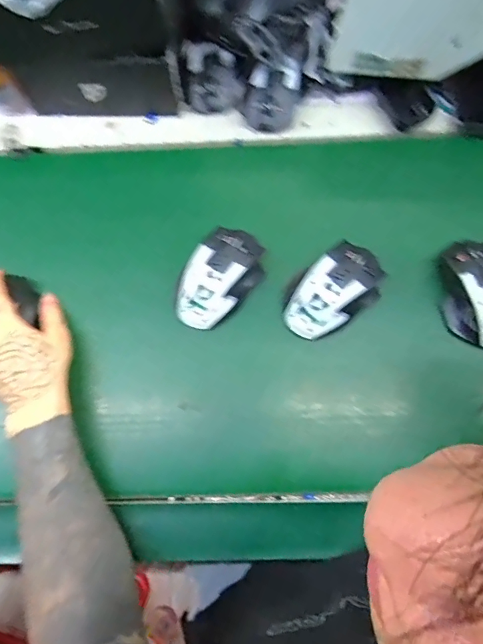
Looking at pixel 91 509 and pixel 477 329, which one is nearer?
pixel 91 509

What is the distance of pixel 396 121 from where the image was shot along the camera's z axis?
534mm

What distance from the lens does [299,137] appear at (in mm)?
550

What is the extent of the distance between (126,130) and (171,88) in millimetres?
79

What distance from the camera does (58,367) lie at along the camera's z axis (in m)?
0.425

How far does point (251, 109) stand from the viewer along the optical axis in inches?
21.20

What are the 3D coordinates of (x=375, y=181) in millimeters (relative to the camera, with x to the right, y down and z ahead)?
(166, -174, 554)

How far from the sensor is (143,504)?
0.426 metres

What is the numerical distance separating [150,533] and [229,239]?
30.3 cm

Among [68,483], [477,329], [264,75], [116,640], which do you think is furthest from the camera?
[264,75]

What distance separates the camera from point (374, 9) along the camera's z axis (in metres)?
0.483

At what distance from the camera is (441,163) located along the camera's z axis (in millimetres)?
551

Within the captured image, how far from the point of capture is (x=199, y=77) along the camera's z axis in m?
0.535

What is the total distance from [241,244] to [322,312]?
0.373 feet

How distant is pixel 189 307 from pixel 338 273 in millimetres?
157

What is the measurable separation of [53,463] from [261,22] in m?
0.520

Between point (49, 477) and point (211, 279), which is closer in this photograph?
point (49, 477)

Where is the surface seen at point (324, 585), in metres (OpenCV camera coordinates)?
(0.090, 0.285, 0.483)

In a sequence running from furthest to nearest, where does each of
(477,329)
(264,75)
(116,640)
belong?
(264,75)
(477,329)
(116,640)

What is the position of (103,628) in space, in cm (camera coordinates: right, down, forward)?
(-10.3, 22.9, 33.5)

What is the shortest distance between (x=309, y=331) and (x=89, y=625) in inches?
12.29

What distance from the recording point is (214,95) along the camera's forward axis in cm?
54.0

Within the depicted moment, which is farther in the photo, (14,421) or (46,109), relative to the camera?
(46,109)
